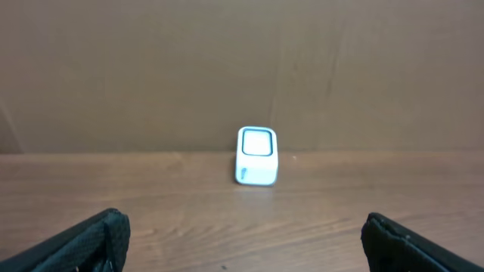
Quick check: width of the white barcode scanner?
approx. 8.9 cm

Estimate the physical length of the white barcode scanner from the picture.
approx. 14.0 cm

